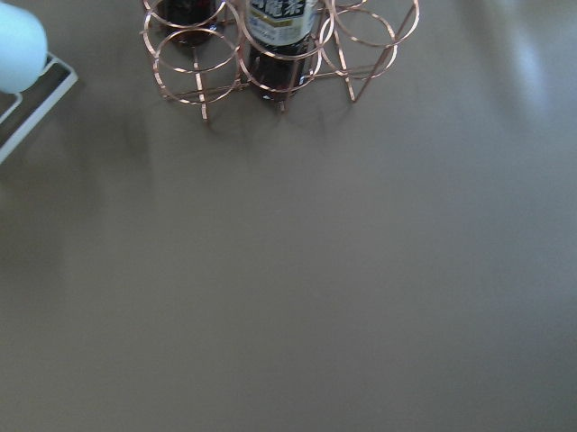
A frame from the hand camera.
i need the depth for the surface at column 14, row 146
The range from the camera to the surface at column 14, row 146 is 18 inches.
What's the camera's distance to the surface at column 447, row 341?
From the viewpoint of this photo, the surface at column 447, row 341 is 18 inches away.
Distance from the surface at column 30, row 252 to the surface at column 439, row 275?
The 3D distance between the surface at column 439, row 275 and the surface at column 30, row 252 comes to 17 inches.
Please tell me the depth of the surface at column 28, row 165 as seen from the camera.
The estimated depth of the surface at column 28, row 165 from the camera is 18 inches.
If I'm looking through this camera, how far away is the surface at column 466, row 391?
The surface at column 466, row 391 lies at roughly 18 inches from the camera.
